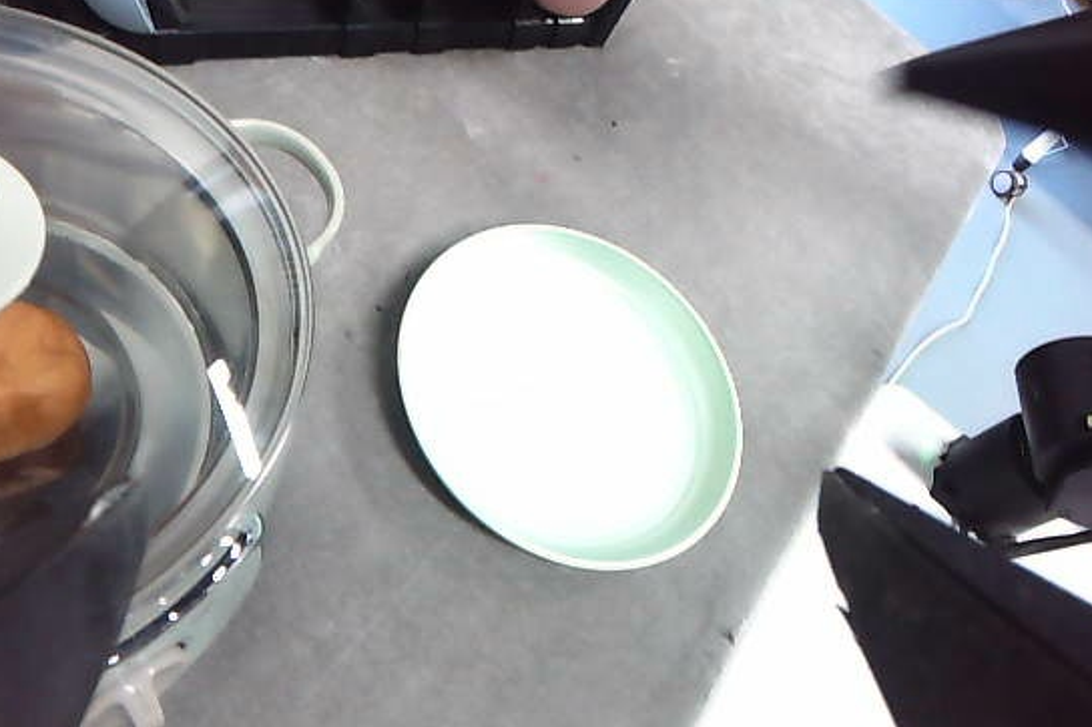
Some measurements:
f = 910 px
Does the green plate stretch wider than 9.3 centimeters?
yep
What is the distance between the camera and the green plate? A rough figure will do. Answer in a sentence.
It's roughly 52 centimeters from the lens.
